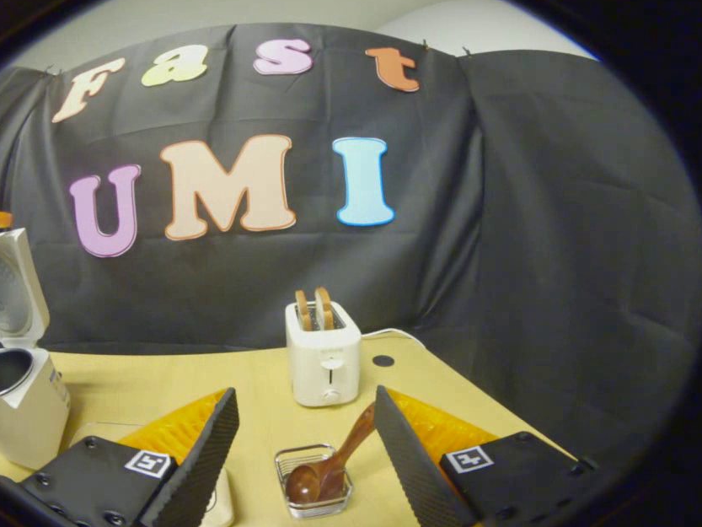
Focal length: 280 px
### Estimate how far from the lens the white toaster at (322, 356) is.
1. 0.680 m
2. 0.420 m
2

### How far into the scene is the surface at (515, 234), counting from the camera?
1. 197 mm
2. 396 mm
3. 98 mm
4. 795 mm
4

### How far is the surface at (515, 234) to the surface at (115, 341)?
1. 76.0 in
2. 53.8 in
2

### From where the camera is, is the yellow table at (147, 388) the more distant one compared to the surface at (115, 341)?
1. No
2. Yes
1

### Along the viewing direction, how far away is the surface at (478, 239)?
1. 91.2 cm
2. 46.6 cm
1

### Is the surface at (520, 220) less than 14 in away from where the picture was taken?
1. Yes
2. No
2

